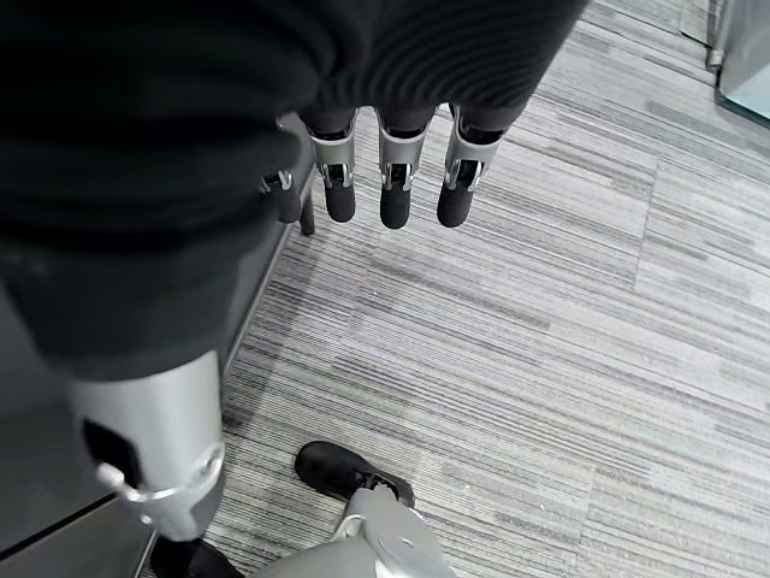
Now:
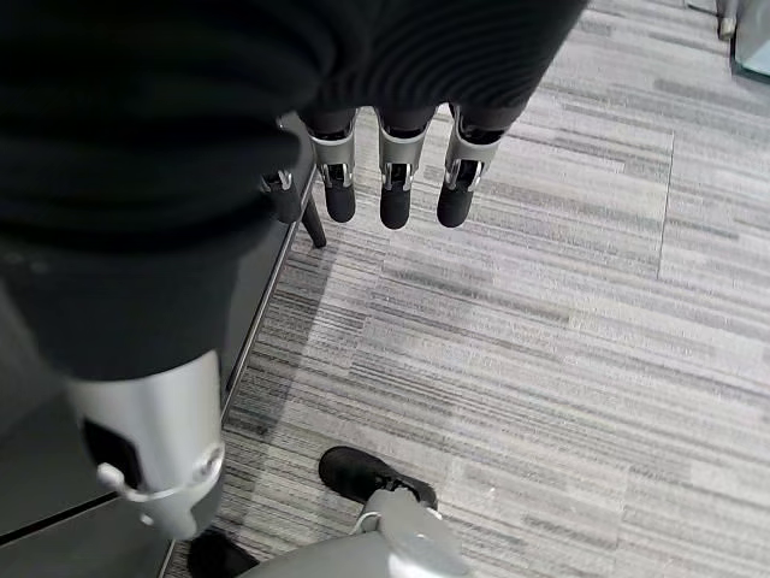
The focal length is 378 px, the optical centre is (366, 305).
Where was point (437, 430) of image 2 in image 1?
[416, 427]
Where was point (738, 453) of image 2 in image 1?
[692, 460]
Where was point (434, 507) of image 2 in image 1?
[412, 504]
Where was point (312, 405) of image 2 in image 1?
[290, 398]
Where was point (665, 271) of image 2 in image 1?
[640, 285]
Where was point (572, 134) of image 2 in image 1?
[564, 145]
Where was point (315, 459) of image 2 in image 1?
[291, 453]
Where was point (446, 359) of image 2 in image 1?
[431, 357]
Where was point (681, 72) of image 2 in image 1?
[668, 95]
